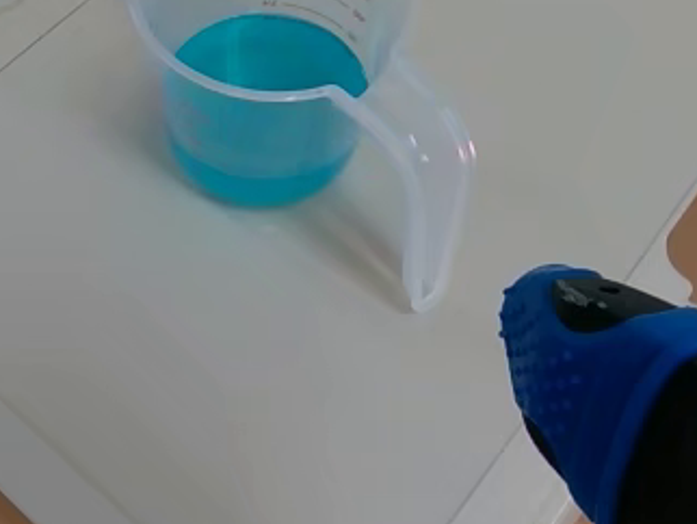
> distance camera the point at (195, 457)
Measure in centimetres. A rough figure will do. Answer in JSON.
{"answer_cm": 29}
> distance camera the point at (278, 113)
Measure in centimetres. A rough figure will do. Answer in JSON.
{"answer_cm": 27}
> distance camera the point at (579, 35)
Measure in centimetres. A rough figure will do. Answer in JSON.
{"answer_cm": 39}
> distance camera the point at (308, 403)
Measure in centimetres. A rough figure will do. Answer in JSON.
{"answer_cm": 30}
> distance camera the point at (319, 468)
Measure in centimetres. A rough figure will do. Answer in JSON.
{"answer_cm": 29}
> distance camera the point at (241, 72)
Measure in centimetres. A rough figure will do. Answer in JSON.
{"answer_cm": 34}
